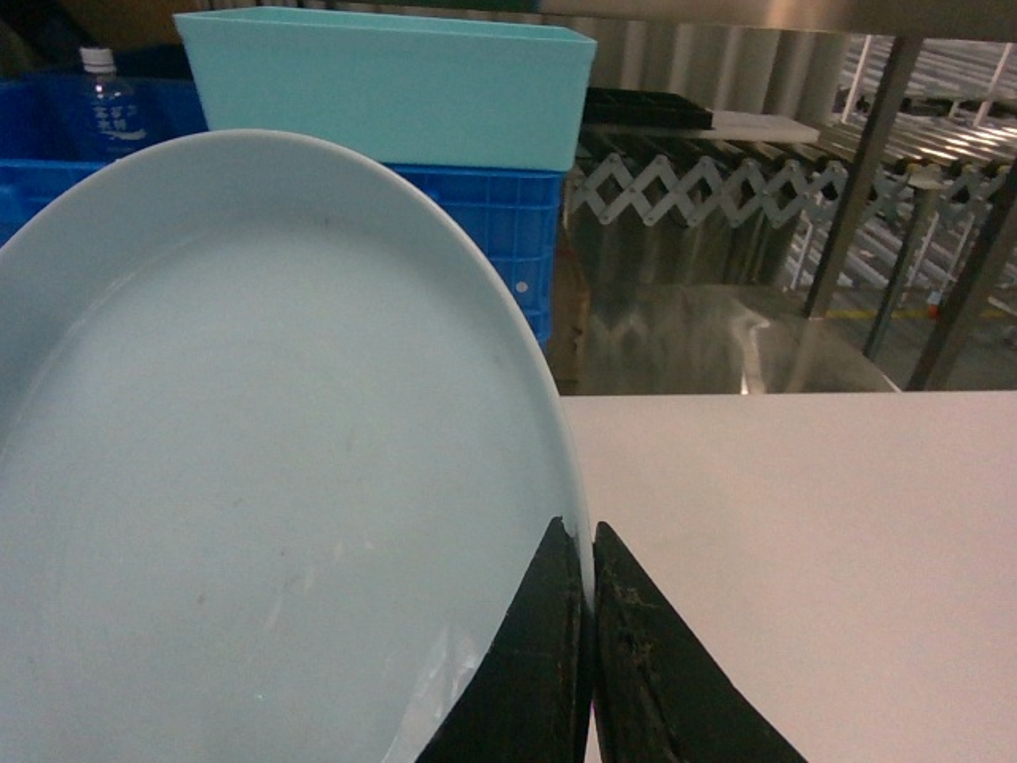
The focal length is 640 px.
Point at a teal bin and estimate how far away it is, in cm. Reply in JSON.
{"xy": [401, 88], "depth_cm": 50.3}
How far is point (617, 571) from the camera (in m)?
0.084
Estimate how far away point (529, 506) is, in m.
0.108
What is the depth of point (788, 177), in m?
1.557
